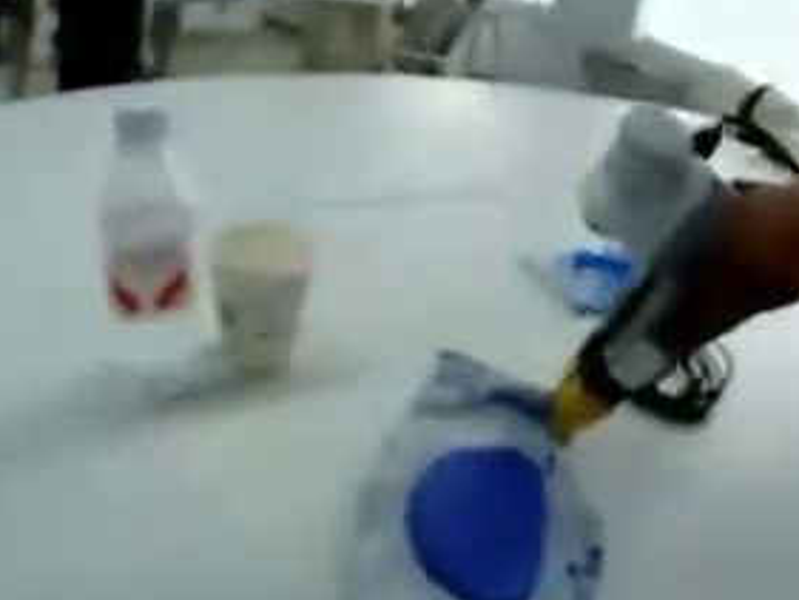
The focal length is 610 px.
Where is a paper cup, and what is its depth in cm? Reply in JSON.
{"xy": [260, 263], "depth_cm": 33.6}
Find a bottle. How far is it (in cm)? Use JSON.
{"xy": [146, 214], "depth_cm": 27.1}
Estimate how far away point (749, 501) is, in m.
0.377
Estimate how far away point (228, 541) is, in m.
0.281
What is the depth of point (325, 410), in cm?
36.7
